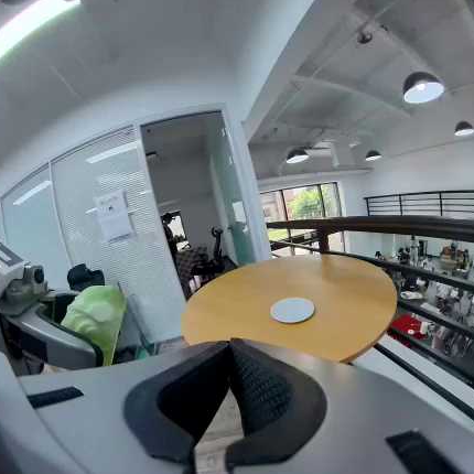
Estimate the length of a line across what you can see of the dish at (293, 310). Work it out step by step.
Actual size ≈ 15.0 cm
Opposite edges: (271, 310), (314, 310)
Size in pixels = 314 − 271 = 43 px
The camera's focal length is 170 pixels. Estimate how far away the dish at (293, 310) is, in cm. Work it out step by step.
Depth = focal length × actual size ÷ size in pixels = 170 × 15.0 ÷ 43 = 59.3 cm
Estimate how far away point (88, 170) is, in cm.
124.3
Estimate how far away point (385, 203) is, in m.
4.672
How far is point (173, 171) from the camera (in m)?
3.900
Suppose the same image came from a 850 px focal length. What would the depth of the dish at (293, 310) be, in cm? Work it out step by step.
Depth = focal length × actual size ÷ size in pixels = 850 × 15.0 ÷ 43 = 296.5 cm
